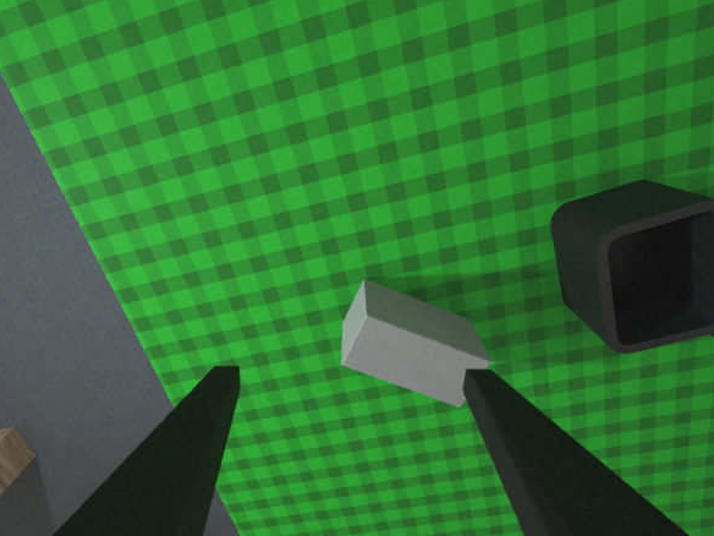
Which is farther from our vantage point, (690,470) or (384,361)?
(690,470)

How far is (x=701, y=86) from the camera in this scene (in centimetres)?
26.9

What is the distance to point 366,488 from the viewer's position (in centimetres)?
41.0

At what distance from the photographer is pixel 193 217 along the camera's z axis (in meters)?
0.295

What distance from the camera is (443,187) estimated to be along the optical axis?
0.291m

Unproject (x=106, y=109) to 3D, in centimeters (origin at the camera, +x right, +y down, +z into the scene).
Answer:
(-17.4, -11.0, 26.3)

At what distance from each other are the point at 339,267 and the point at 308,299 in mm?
38

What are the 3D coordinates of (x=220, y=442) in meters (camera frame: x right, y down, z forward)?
(-0.032, 0.040, 0.091)

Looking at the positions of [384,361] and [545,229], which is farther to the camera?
[545,229]

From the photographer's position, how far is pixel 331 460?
395mm

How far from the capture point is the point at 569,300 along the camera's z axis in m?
0.316

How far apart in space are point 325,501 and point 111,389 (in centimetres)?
124.9

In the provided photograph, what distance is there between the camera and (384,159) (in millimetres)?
282

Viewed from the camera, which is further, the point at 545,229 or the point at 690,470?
the point at 690,470

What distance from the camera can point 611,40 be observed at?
0.843 ft

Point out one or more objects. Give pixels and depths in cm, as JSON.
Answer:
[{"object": "box", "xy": [411, 343], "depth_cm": 27.4}, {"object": "bin", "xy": [646, 266], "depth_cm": 31.5}]

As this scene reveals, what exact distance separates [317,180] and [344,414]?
21.6cm

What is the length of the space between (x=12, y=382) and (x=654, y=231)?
179.9cm
